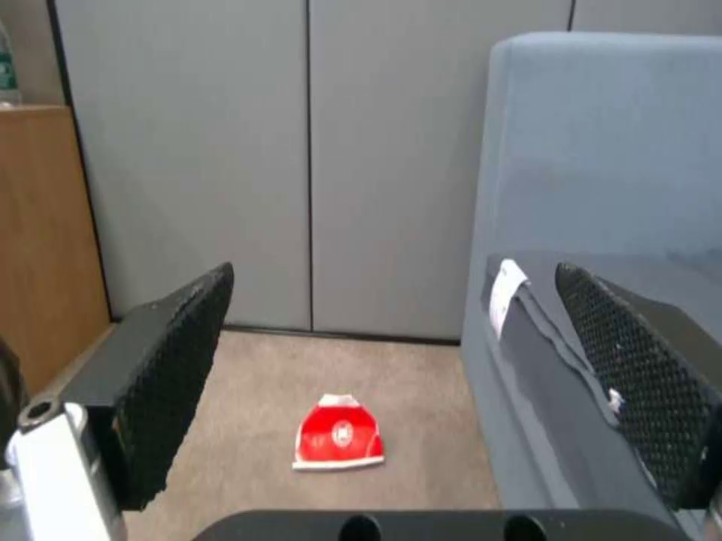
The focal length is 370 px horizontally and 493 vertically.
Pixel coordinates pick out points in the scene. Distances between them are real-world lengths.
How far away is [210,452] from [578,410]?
64.2 centimetres

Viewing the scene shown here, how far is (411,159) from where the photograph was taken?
906 mm

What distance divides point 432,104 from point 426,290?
371 millimetres

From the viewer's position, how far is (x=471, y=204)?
934mm

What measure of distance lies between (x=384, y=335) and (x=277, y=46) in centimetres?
63.5

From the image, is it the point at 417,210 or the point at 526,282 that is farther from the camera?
the point at 417,210

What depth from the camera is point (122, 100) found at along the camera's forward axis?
0.877 meters

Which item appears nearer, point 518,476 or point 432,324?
point 518,476

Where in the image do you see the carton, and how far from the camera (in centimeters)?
(338, 442), 70.4 centimeters

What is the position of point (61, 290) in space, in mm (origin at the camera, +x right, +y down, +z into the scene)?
(-710, 37, 853)

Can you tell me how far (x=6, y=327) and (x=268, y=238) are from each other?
0.549 m

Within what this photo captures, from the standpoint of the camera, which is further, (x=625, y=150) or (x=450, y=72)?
(x=450, y=72)

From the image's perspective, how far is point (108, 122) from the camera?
2.934 feet

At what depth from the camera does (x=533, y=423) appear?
1.545 feet

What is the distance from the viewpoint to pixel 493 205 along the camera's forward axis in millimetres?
742

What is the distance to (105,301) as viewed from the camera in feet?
3.307

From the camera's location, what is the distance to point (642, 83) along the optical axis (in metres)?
0.668

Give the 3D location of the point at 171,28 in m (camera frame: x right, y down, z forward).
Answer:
(-0.434, -0.414, 0.826)
